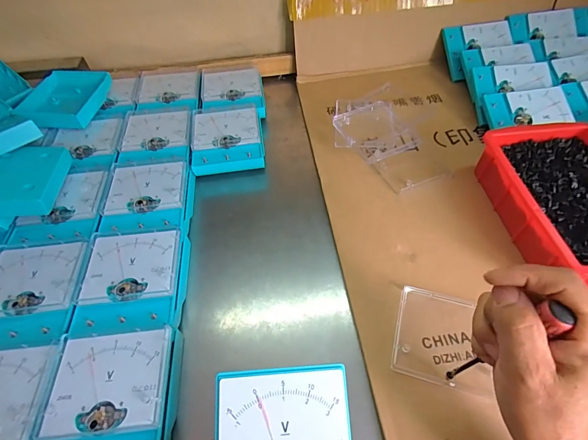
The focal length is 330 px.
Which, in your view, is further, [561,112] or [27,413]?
[561,112]

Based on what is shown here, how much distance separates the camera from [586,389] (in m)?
0.184

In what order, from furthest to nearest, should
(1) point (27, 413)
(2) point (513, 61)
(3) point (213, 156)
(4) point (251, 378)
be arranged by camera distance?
(2) point (513, 61) → (3) point (213, 156) → (1) point (27, 413) → (4) point (251, 378)

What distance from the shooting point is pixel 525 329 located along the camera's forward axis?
0.193 m

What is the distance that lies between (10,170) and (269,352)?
372 millimetres

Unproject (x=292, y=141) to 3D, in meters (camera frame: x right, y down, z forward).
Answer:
(-0.003, -0.120, 0.514)

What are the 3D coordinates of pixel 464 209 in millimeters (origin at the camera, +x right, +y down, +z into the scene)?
(211, -13, 414)

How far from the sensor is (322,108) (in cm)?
54.6

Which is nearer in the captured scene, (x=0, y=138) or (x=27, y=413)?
(x=27, y=413)

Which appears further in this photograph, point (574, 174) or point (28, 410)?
point (574, 174)

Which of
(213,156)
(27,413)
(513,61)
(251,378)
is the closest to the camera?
(251,378)

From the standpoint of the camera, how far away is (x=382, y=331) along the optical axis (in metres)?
0.331

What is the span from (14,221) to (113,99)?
0.254 metres

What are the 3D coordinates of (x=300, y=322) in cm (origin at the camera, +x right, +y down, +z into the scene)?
(0.7, 10.7, 35.0)

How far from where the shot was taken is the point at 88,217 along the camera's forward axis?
0.402 meters

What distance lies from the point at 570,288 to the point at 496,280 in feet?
0.121

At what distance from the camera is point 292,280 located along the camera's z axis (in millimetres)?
380

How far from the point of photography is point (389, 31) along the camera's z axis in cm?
59.3

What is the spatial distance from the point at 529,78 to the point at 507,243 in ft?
0.961

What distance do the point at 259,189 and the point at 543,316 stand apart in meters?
0.347

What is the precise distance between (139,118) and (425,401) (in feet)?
1.692

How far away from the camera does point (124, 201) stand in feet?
1.361

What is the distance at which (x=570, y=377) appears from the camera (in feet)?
0.613
